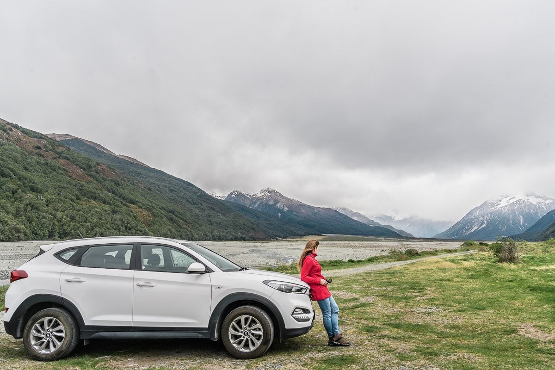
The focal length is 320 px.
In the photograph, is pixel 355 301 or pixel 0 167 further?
pixel 0 167

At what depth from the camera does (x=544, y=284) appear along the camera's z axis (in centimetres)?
1111

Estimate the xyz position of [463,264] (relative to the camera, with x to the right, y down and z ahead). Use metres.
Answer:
(12.01, 5.13, 20.72)

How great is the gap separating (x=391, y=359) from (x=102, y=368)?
4.54 m

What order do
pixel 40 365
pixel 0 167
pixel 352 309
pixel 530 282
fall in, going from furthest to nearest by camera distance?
pixel 0 167
pixel 530 282
pixel 352 309
pixel 40 365

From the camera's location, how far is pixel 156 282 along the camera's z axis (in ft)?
17.8

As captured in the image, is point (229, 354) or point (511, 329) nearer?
point (229, 354)

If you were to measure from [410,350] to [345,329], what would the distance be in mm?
1919

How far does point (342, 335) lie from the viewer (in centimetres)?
666

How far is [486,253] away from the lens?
3353 cm

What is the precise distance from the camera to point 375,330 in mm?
7039

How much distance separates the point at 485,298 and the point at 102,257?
11128mm

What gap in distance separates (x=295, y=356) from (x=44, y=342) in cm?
427

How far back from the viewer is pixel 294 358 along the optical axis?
530 cm

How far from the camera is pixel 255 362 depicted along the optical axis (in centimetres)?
515

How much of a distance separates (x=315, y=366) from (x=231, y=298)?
167 cm

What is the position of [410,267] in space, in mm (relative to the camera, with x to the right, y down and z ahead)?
(9305, 5797, 22500)

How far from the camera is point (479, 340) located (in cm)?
624

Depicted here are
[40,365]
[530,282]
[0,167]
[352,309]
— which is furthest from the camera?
[0,167]

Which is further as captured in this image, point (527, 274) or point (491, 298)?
point (527, 274)

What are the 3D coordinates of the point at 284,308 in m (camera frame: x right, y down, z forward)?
(0.11, 2.08, 5.41)

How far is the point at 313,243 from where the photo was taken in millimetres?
6254

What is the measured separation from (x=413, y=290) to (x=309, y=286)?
8.59m
